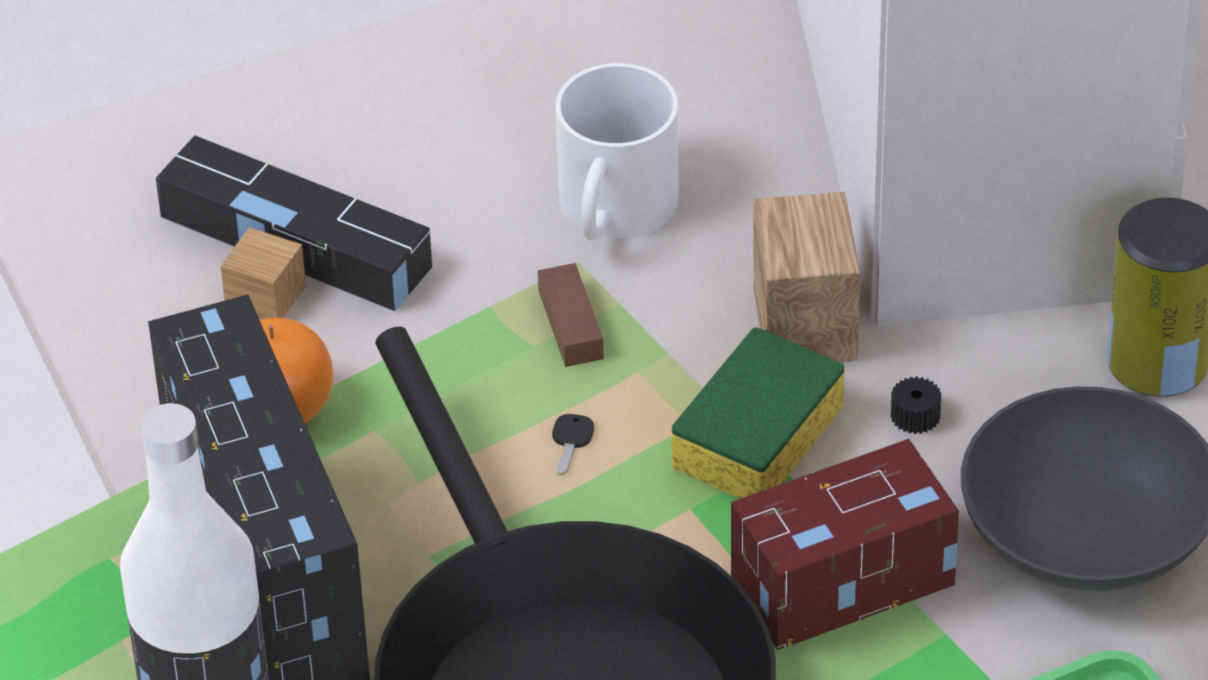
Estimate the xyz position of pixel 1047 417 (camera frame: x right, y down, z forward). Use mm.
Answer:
(280, 49, 2752)

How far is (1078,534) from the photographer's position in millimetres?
2719

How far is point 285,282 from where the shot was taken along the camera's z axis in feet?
9.370

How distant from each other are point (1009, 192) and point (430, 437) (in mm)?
403

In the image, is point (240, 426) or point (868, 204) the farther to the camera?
point (868, 204)

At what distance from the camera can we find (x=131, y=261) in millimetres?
2911

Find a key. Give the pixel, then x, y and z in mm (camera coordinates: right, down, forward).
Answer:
(571, 437), at (-21, 62, 2785)

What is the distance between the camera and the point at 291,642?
2568 mm

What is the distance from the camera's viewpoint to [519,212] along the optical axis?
2.935m

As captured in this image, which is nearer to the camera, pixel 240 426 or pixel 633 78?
pixel 240 426

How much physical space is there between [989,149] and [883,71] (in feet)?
0.326

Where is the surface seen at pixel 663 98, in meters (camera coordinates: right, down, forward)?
(0.040, -0.161, 2.907)

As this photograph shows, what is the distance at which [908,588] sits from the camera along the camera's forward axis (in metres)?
2.676

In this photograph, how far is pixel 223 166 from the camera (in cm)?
291.7

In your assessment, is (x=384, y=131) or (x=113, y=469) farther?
(x=384, y=131)

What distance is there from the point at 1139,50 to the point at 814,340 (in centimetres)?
28.7

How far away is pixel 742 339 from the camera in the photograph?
2849 millimetres

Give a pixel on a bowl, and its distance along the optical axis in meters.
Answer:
[1088, 487], 2.746 meters

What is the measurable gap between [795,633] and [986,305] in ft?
1.020
